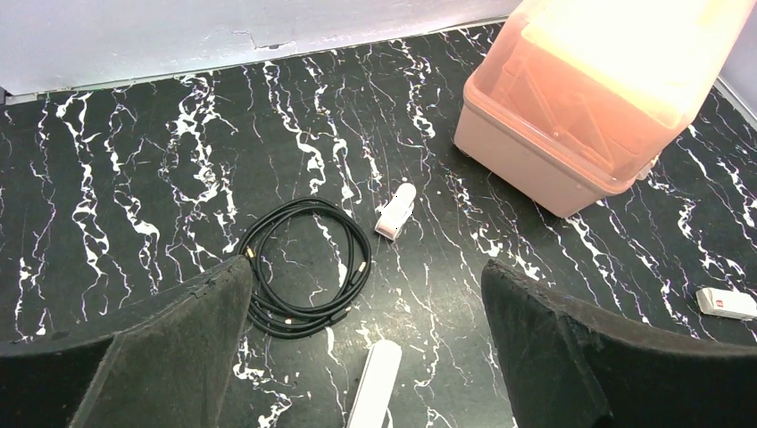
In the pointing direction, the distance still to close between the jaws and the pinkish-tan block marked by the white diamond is 0.21 m.
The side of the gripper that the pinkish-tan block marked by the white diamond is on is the right.
